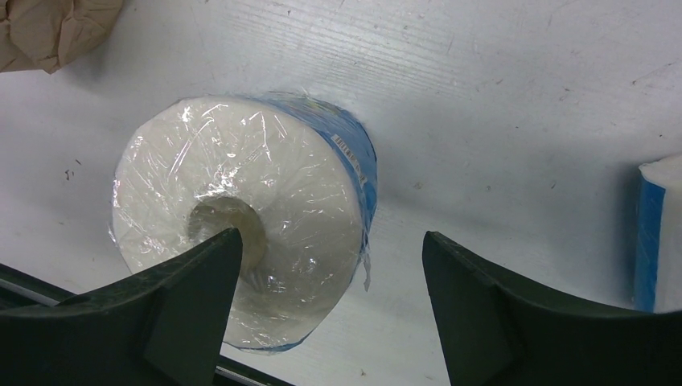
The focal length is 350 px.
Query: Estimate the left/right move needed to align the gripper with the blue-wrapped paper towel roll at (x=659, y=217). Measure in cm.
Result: 15.4 centimeters right
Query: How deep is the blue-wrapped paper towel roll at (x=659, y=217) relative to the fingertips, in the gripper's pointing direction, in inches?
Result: 0.5 inches
